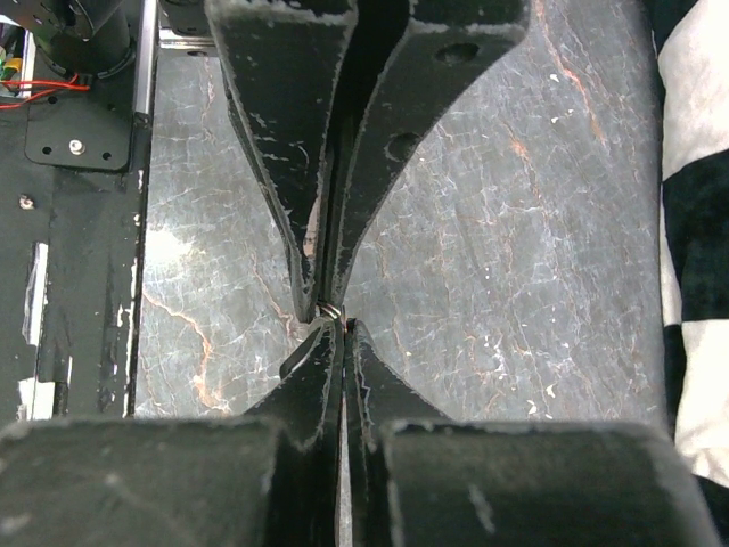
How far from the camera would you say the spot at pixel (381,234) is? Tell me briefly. About 425 mm.
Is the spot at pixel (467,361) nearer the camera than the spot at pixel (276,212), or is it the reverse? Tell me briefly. Closer: the spot at pixel (276,212)
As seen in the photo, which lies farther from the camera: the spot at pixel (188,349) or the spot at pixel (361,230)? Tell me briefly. The spot at pixel (188,349) is deeper.
